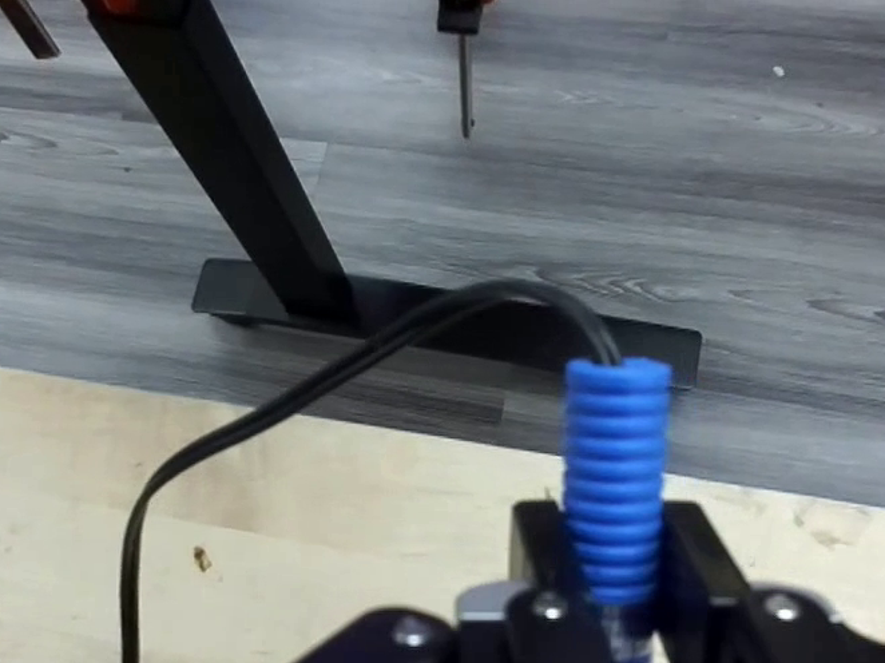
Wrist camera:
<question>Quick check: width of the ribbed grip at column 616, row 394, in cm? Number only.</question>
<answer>1.6</answer>
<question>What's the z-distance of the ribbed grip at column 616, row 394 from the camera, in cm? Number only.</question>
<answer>15.5</answer>
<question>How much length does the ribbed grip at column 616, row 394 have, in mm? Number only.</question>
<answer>40</answer>
